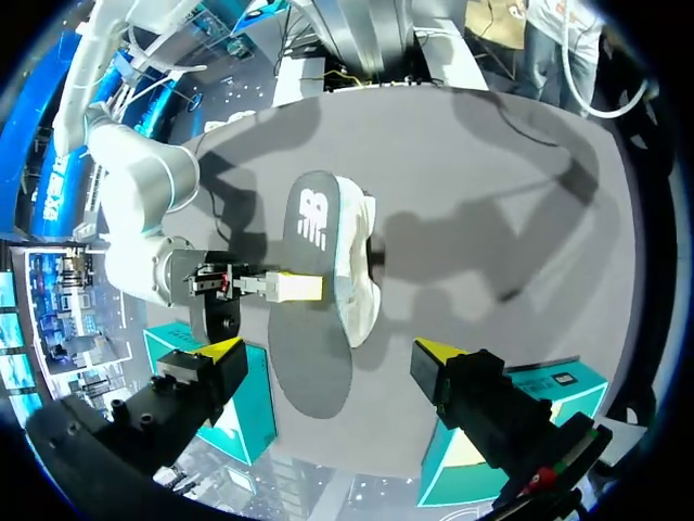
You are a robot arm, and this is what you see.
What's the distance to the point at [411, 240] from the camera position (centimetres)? About 40.1 cm from the camera.
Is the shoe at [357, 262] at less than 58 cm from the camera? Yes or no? yes
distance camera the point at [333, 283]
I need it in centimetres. Looks like 20.9 cm.
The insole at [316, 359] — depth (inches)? About 8.4 in.
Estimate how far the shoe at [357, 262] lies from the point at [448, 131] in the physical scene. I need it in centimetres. Roughly 32.9 cm.
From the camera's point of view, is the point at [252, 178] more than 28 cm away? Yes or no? yes
